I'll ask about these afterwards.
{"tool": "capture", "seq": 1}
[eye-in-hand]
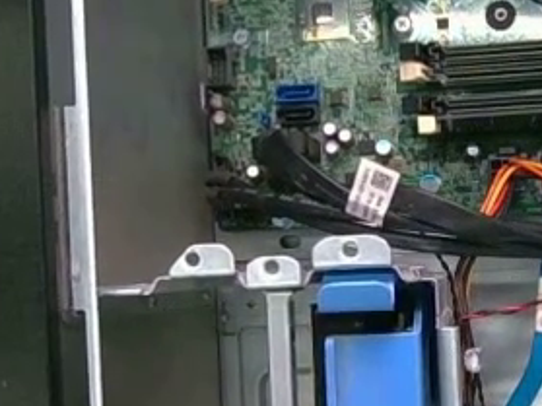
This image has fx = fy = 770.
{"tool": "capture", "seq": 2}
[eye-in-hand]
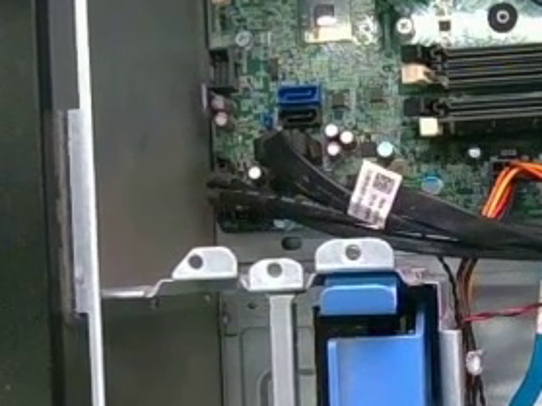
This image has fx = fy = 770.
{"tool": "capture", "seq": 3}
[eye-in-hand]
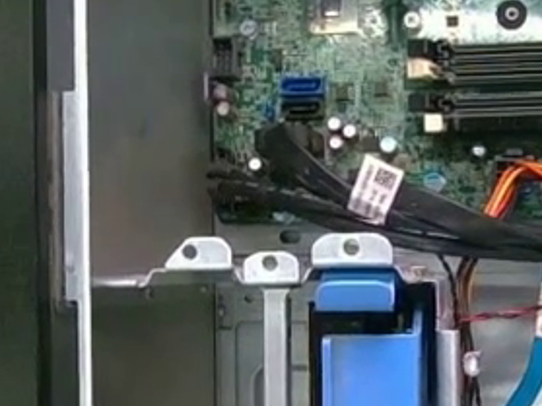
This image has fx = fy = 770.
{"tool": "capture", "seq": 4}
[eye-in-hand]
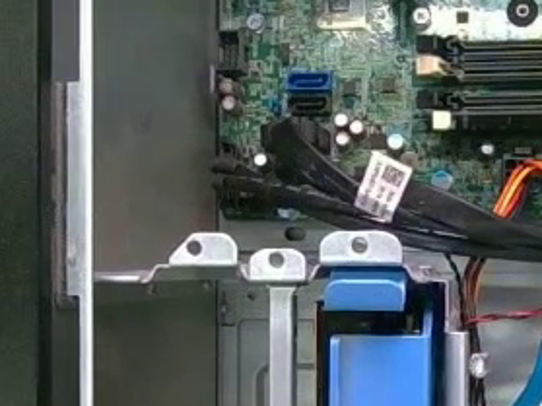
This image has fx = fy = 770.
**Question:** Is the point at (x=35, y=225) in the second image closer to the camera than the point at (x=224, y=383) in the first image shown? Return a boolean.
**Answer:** True

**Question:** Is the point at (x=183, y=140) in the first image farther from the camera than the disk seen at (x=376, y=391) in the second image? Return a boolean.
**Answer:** True

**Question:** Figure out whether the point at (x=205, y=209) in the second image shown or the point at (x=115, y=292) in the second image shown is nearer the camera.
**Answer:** The point at (x=115, y=292) in the second image shown.

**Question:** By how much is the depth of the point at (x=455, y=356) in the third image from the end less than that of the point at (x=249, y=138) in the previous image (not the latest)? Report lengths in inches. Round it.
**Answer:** 6 in.

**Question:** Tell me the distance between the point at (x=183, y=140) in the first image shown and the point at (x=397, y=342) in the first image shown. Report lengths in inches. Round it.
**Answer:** About 6 in.

